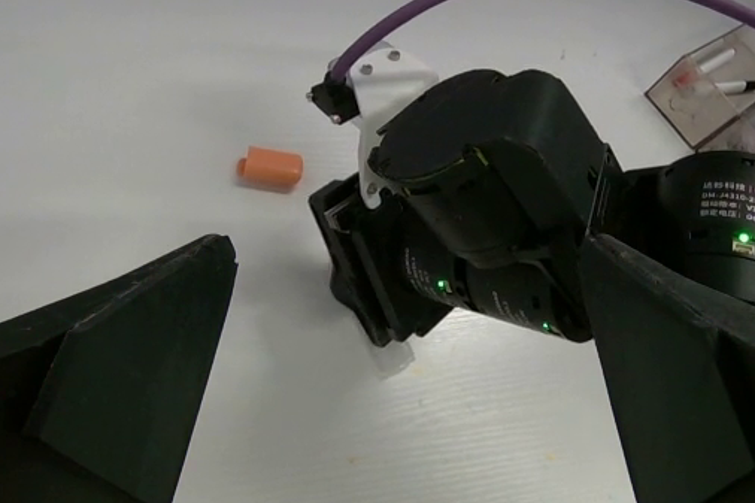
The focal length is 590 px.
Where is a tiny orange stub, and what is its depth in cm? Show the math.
Location: (266, 166)
Opposite edges: (267, 186), (273, 149)
Apparent span = √((273 - 267)² + (186 - 149)²) = 37 px
Actual span ≈ 2.6 cm
Distance = focal length · actual span / apparent span = 590 · 2.6 / 37 = 41.5 cm
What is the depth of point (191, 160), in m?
0.409
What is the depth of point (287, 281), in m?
0.393
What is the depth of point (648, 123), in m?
0.599
